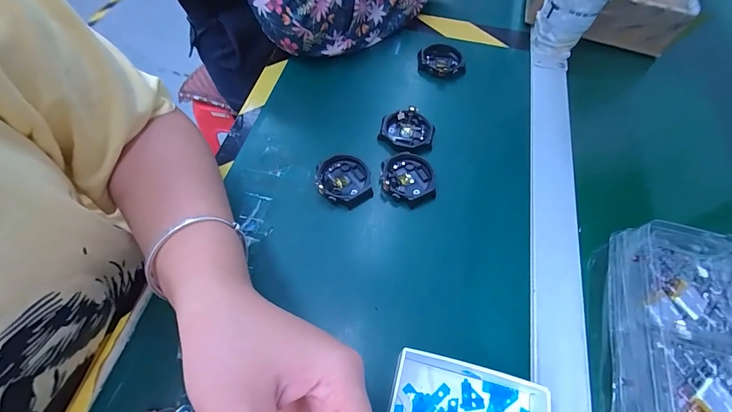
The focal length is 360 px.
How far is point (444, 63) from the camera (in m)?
0.417
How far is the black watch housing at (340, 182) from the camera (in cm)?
33.1
